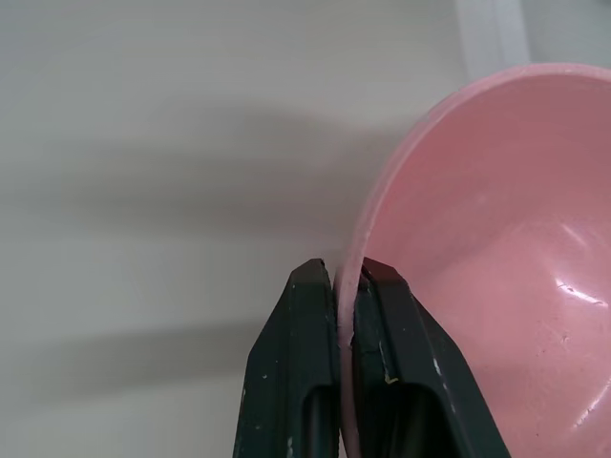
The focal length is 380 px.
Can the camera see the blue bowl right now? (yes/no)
no
Give a pixel on a pink bowl, and its distance along the optical axis in inches.
(476,239), 4.9 inches
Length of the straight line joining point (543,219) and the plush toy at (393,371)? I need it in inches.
can't see any plush toy
Point (522,323): more than 12 inches from the lens or not? (yes/no)
no
Compute the depth of point (523,402) in camera coordinates. I need it in inches.
5.2 inches
